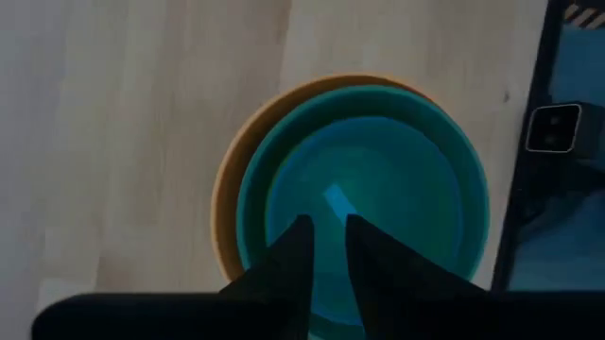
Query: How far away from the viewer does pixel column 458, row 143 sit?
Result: about 17cm
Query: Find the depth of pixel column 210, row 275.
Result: about 27cm
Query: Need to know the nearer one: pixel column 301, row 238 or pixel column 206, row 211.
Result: pixel column 301, row 238
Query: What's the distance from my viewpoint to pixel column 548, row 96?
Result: about 30cm
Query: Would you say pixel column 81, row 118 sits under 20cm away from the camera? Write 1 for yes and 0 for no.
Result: 0
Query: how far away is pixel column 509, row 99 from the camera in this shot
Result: about 30cm
